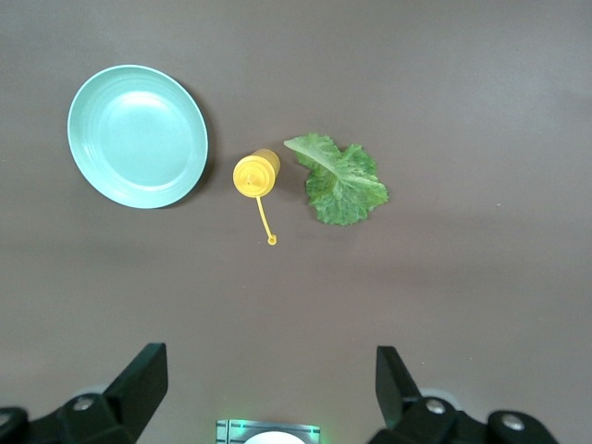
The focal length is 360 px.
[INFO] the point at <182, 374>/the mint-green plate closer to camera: the mint-green plate
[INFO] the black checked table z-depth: no black checked table in this image
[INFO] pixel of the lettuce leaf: <341, 178>
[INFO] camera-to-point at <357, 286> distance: 593 millimeters
